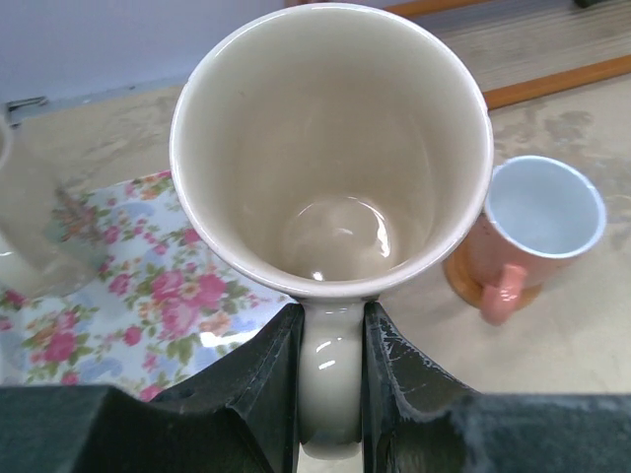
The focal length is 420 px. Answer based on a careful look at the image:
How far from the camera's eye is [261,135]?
0.16 metres

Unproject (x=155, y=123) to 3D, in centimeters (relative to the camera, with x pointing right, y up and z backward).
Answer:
(-17.0, 12.1, -47.4)

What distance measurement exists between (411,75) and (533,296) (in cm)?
27.8

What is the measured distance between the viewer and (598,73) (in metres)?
0.44

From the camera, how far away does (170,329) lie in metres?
0.36

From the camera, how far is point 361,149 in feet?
0.58

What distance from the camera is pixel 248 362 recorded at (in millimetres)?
92

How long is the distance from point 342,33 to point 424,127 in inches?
1.67

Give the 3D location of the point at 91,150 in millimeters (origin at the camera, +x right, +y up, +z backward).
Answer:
(-230, 89, -462)

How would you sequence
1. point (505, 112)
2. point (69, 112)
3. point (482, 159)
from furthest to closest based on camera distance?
point (69, 112), point (505, 112), point (482, 159)

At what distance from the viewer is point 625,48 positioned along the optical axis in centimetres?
48.7

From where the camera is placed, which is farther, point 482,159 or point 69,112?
point 69,112

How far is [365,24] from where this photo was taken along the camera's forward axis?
0.14 meters

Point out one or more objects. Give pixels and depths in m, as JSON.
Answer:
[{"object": "large cream mug", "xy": [332, 148], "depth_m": 0.179}, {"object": "tan coaster", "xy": [460, 288], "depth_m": 0.353}, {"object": "floral tray", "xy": [160, 305], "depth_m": 0.370}, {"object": "orange-brown mug", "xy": [539, 217], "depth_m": 0.316}]

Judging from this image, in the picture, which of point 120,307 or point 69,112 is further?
point 69,112

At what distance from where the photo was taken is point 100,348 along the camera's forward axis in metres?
0.36
